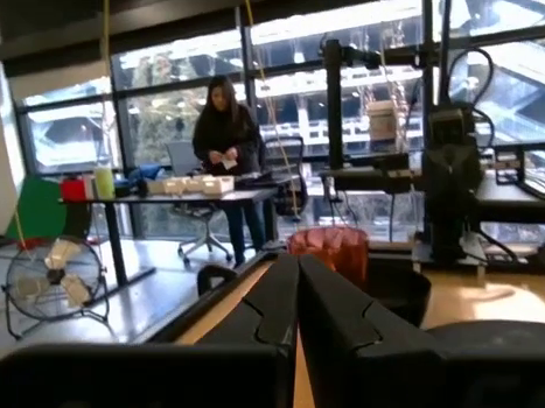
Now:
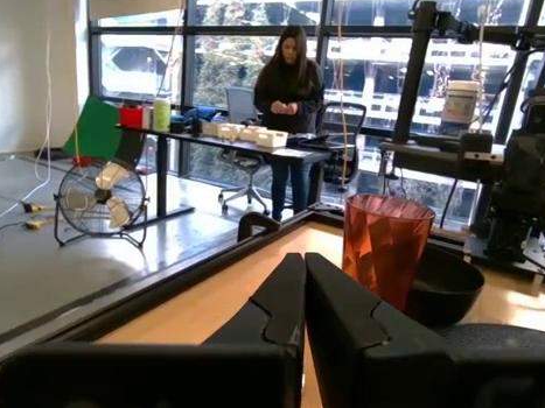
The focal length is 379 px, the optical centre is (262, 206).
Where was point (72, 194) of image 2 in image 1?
[22, 281]
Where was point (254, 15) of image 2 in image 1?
[181, 70]
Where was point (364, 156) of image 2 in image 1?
[313, 182]
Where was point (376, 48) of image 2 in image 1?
[302, 81]
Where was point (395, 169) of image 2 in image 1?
[338, 193]
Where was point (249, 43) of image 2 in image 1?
[181, 96]
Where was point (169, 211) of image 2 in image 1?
[130, 277]
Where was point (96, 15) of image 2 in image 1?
[21, 95]
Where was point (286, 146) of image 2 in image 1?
[234, 189]
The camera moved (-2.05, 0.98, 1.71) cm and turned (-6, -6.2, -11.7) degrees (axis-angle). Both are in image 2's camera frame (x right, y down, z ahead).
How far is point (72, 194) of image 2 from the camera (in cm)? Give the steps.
Match in image 1: (22, 281)
Lens distortion: small
Without the rotation = (22, 281) rotated by (6, 6.2, 11.7) degrees = (72, 195)
Disparity in y = 195 - 194 = 1 px, too small to triangulate
Depth ≈ 262.3 cm
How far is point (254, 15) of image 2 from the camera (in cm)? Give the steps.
Match in image 1: (181, 70)
Lens distortion: small
Without the rotation = (181, 70) rotated by (6, 6.2, 11.7) degrees = (254, 16)
Disparity in y = 16 - 15 = 1 px, too small to triangulate
Depth ≈ 375.2 cm
